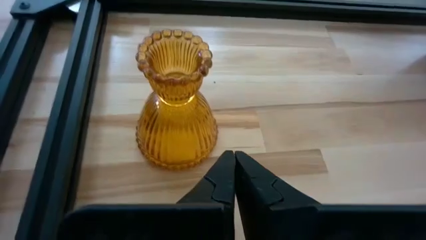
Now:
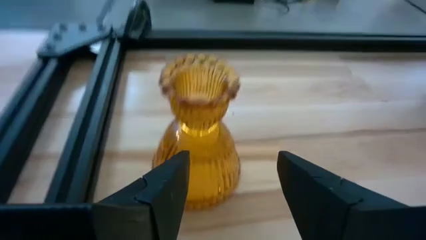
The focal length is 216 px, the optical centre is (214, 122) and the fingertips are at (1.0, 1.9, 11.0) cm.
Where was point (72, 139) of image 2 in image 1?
[58, 107]
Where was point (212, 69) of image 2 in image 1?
[188, 44]
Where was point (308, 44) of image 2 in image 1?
[295, 11]
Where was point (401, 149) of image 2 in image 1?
[366, 121]
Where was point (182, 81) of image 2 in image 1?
[159, 56]
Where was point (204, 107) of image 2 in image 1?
[176, 84]
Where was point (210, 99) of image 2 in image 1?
[184, 75]
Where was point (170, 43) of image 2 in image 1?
[155, 5]
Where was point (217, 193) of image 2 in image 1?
[195, 156]
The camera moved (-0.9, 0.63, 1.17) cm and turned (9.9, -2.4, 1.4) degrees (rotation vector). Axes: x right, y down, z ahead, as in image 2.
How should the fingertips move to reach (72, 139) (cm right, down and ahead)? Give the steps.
In image 1: (58, 107)
Lens distortion: small
Without the rotation = (58, 107) rotated by (-9.9, 2.4, -1.4) degrees = (71, 148)
Disparity in y = 148 − 139 = 9 px, too small to triangulate
Depth by eye ≈ 16.0 cm
Right of the camera = (x − centre x) × depth / focal length = (72 − 214) × 16.0 / 216 = -10.5 cm
Down from the camera = (y − centre y) × depth / focal length = (139 − 122) × 16.0 / 216 = 1.3 cm
Offset = (right, down, depth) − fingertips = (-10.5, 1.3, 16.0) − (1.0, 1.9, 11.0) = (-11.5, -0.6, 5.0) cm
Would closing now pinch that exact spot? no
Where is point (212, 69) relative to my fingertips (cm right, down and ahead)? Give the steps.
In image 1: (188, 44)
Lens distortion: small
Without the rotation = (188, 44) rotated by (-9.9, 2.4, -1.4) degrees = (197, 85)
Disparity in y = 85 − 69 = 16 px
Pixels from centre = 85 − 122 = -37 px
Depth = (focal length × move down − pixels from centre × move ahead) / disparity = (216 × 0.63 − (-37) × 1.17) / 16 = (136.08 − (-43.29)) / 16 = 179.37 / 16 = 11.2 cm
Right of the camera = (x − centre x) × depth / focal length = (212 − 214) × 11.2 / 216 = -0.1 cm
Down from the camera = (y − centre y) × depth / focal length = (69 − 122) × 11.2 / 216 = -2.7 cm
Offset = (right, down, depth) − fingertips = (-0.1, -2.7, 11.2) − (1.0, 1.9, 11.0) = (-1.1, -4.6, 0.2) cm
Would closing now pinch that exact spot? no
